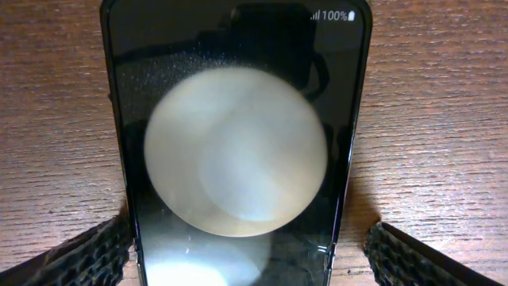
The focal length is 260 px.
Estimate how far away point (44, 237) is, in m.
0.099
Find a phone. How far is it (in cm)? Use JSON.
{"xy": [300, 40], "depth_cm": 7.4}
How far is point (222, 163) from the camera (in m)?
0.082
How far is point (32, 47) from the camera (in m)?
0.077
